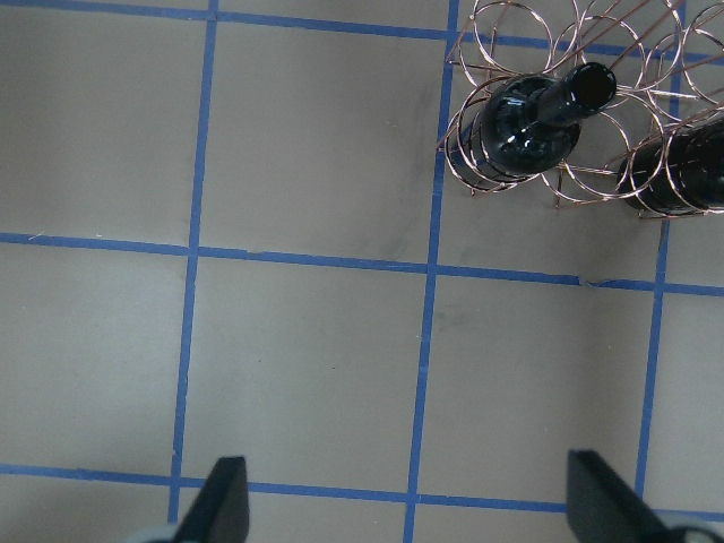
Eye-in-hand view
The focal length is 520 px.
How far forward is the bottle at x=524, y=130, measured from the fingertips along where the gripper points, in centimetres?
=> 20.7 centimetres.
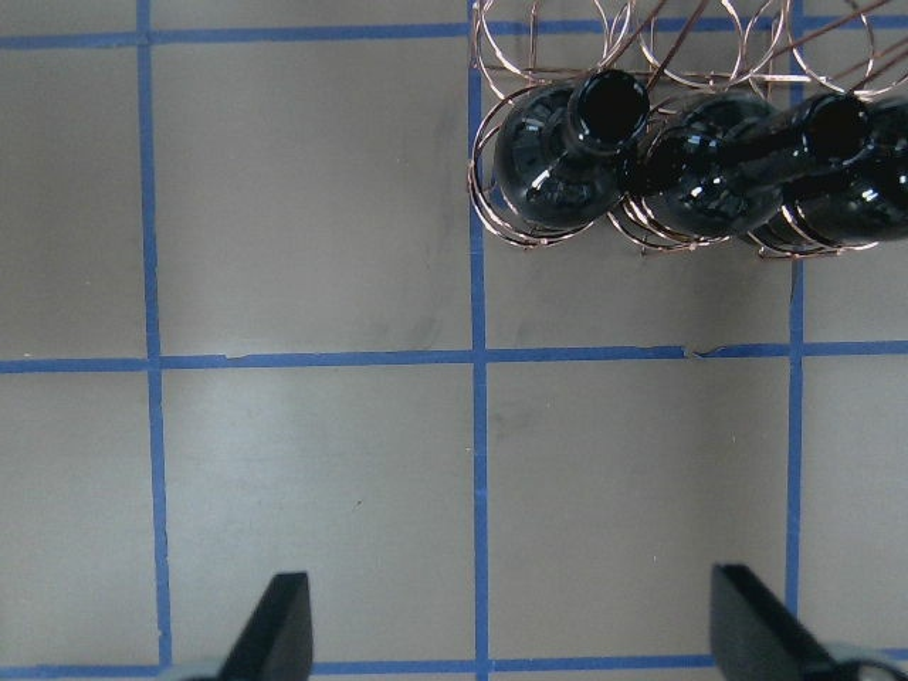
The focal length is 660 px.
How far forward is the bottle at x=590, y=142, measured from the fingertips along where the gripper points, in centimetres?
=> 8.6 centimetres.
